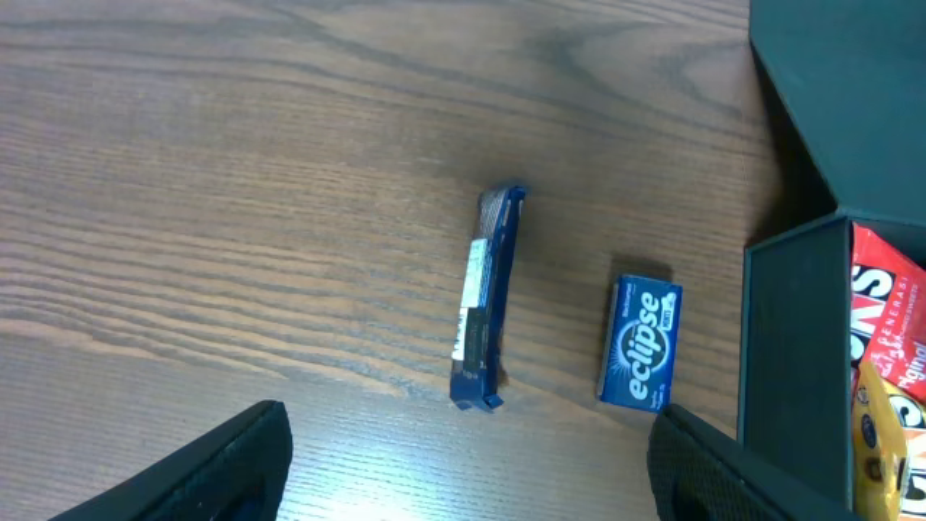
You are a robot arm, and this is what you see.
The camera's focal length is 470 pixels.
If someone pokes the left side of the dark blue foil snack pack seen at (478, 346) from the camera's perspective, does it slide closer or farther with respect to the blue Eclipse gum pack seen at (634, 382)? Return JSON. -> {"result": "closer"}
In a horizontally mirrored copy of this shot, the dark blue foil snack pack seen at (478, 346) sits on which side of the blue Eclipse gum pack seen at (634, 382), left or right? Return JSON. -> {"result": "right"}
